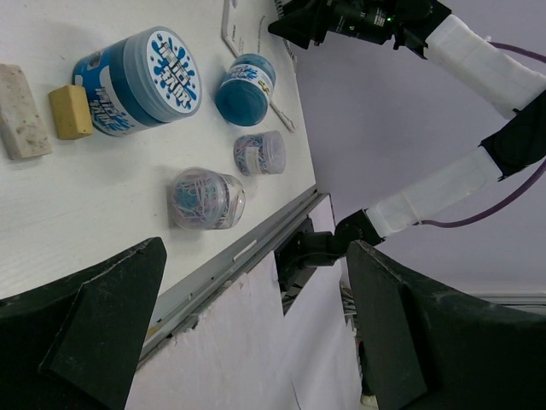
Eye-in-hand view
Sweeping a vertical line from the image's left edge toward its right, would it reach the grey eraser block at 23,134 before the blue jar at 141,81?
Yes
If sunlight bounced off a mirror at the grey eraser block at 23,134 and landed on the blue jar, which way in the frame would the reflected light travel, left or right?
Right
